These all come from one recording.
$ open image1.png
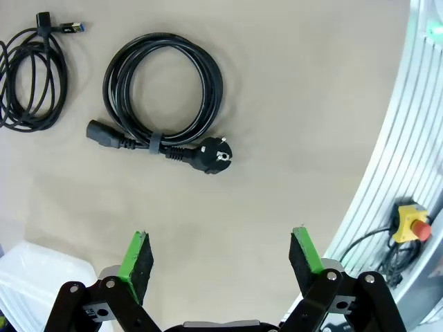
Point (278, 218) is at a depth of 32 cm.
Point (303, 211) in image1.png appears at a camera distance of 32 cm.
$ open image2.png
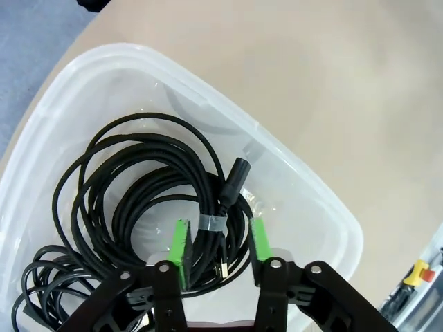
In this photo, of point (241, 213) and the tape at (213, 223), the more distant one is point (241, 213).
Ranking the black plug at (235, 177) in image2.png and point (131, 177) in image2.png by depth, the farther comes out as point (131, 177) in image2.png.
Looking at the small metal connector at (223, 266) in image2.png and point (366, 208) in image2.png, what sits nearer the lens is the small metal connector at (223, 266) in image2.png.
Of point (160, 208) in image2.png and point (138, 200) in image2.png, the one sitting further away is point (160, 208) in image2.png.
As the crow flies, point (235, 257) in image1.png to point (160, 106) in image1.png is 23 cm.
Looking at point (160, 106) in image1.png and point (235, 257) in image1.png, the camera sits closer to point (160, 106) in image1.png.
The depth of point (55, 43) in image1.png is 22 cm.
